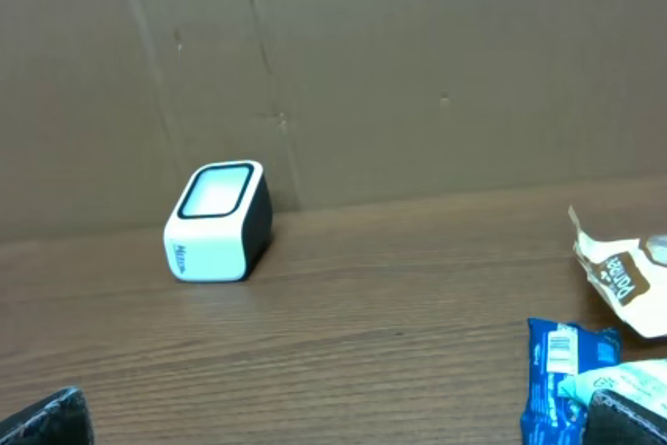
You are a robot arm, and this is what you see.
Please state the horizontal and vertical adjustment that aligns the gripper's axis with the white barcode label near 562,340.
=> It's 14.3 cm to the right and 12.5 cm down in the gripper's frame.
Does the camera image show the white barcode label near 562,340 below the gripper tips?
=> No.
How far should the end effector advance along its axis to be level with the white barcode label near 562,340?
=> 19.0 cm from the fingertips.
